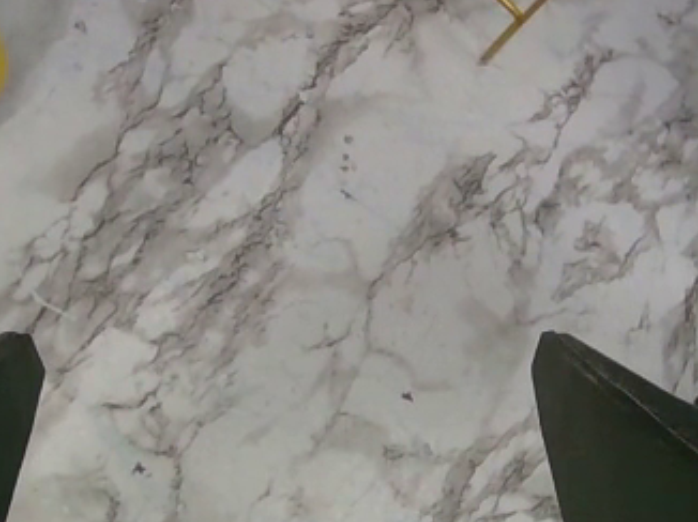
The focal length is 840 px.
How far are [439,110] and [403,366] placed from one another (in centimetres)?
17.0

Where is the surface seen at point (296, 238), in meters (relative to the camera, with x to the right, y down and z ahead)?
(-0.030, -0.013, 0.479)

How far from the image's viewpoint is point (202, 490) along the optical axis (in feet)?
1.386

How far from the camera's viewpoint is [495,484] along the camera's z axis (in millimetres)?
484

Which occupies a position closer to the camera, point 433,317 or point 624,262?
point 433,317

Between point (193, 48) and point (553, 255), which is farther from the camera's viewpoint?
point (553, 255)

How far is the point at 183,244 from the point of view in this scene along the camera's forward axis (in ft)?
1.485

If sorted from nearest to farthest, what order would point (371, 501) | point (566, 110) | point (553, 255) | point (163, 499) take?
point (163, 499)
point (371, 501)
point (553, 255)
point (566, 110)

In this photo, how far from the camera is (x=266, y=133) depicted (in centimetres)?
49.0

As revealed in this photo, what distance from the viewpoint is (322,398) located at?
18.07 inches

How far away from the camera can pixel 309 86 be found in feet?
1.670

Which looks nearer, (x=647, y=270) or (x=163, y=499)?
(x=163, y=499)

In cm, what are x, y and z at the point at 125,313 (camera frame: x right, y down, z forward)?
(-11.6, 2.7, 43.1)

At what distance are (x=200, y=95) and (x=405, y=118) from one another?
130mm

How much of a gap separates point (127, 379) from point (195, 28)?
21.0cm

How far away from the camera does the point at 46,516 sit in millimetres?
392

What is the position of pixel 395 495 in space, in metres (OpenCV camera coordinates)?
(0.025, 0.127, 0.460)

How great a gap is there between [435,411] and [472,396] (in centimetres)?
2.6

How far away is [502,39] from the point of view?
572mm

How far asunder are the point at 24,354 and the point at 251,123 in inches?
14.05

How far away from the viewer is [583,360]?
12.8 centimetres

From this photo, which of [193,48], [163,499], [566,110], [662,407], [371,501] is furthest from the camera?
[566,110]

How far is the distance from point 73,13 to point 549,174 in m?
0.313
